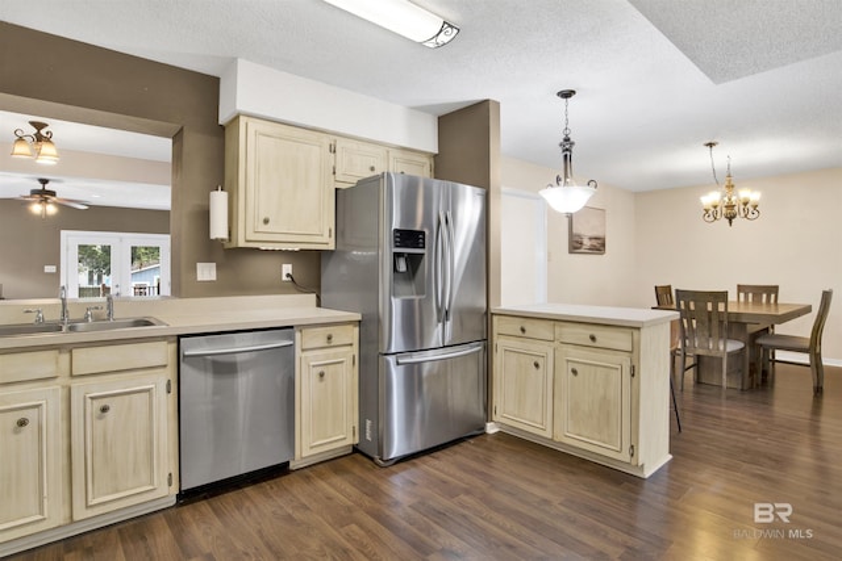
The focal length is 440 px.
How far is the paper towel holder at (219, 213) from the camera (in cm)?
266.0
